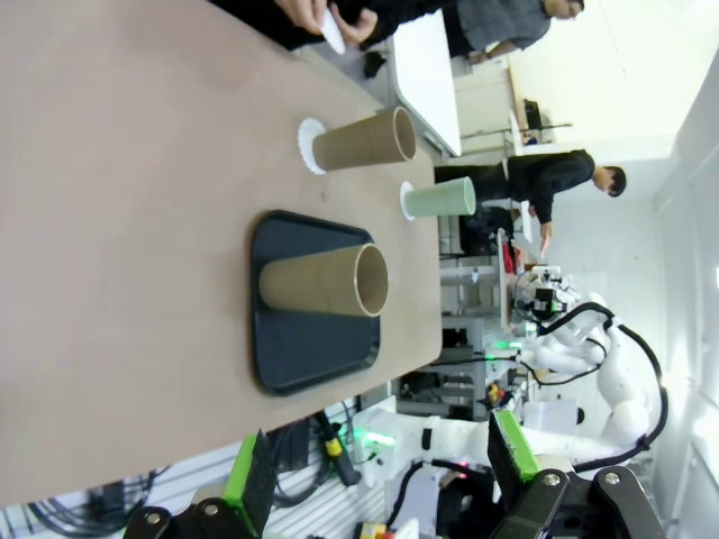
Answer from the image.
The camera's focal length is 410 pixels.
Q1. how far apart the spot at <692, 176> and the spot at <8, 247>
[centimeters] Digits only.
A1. 377.3

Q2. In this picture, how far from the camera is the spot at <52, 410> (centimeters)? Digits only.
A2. 28.2

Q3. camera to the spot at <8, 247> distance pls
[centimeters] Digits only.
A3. 25.4

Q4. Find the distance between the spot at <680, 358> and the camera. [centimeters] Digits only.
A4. 301.7

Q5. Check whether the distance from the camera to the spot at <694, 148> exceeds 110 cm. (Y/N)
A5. Y

